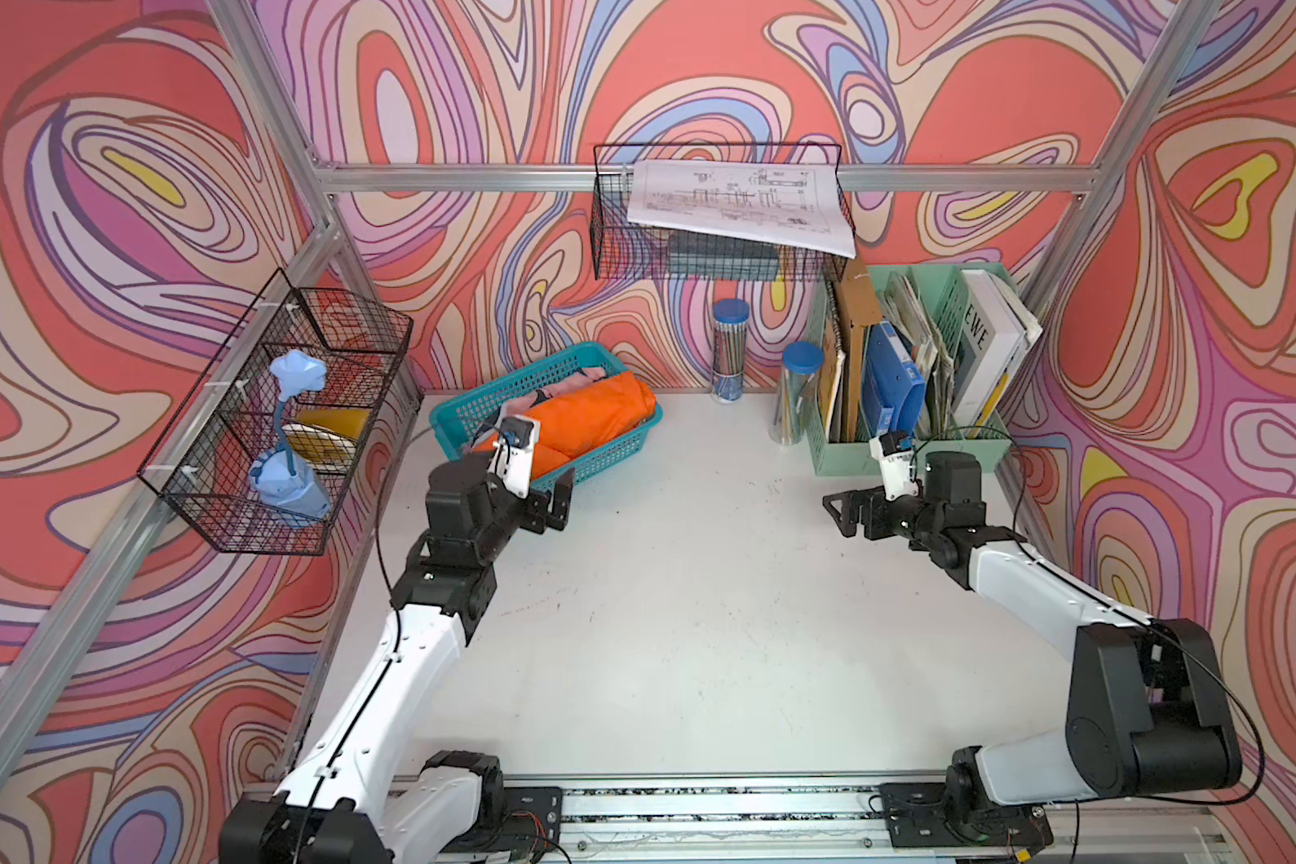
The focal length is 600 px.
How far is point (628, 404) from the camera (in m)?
1.03
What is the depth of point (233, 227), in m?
0.76
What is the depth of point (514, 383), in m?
1.12
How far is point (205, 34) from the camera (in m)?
0.73
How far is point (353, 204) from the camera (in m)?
0.95
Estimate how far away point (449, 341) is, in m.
1.16
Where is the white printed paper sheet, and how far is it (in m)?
(780, 205), 0.846 m
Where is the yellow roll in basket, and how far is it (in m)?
(322, 438), 0.716 m
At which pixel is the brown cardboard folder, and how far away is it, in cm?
(857, 294), 90.3 cm
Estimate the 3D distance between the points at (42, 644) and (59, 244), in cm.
35.7
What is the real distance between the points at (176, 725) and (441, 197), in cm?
78.6
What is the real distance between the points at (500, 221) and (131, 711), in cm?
79.5
